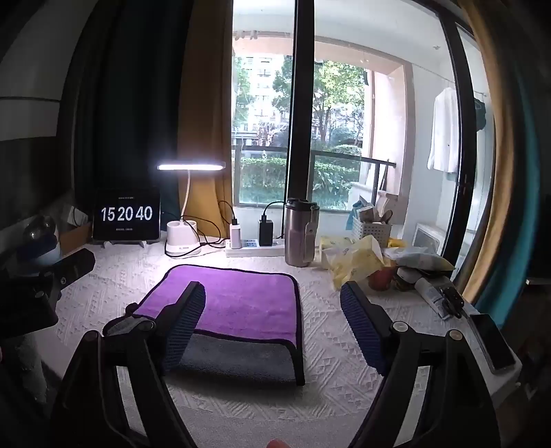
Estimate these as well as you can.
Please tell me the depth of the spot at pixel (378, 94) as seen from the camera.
2188 millimeters.
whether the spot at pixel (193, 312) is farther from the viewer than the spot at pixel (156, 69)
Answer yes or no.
No.
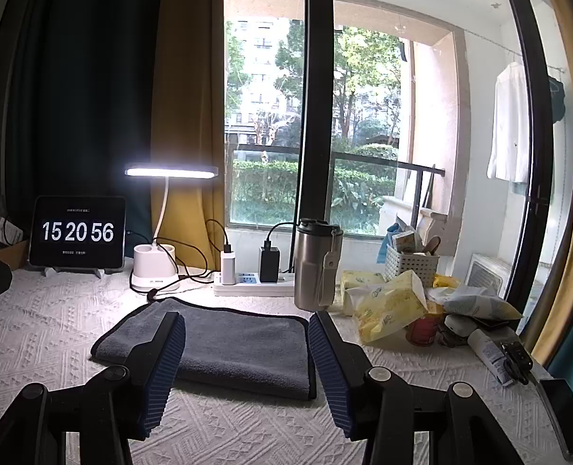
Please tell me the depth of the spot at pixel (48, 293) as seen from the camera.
430 millimeters.
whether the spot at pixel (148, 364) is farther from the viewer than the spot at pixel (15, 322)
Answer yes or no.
No.
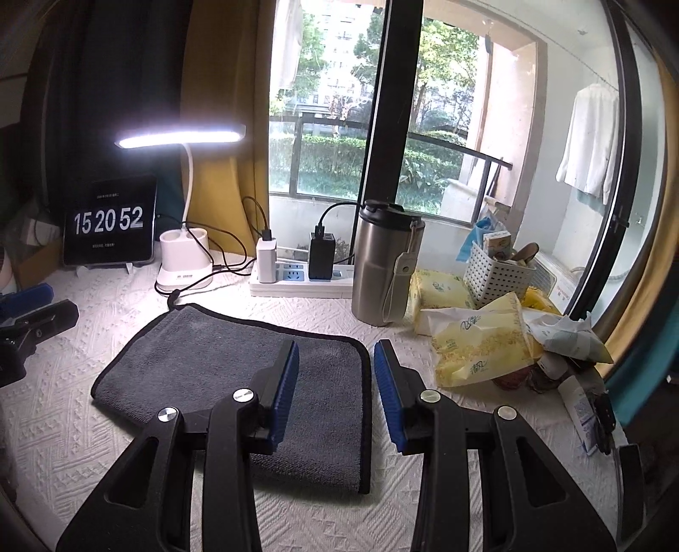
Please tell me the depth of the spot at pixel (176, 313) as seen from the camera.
318 millimeters.
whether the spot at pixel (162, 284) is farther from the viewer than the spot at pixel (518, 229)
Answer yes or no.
No.
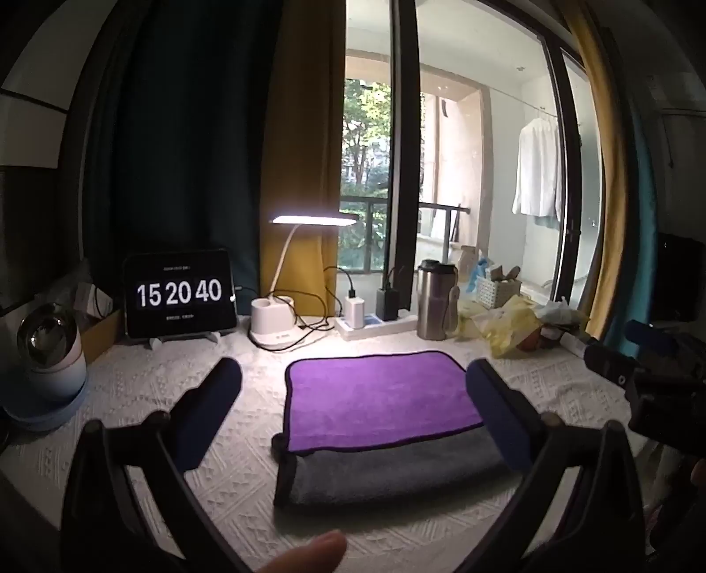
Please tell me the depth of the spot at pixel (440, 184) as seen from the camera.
2751 millimeters.
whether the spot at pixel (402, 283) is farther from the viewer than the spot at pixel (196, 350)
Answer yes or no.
Yes.
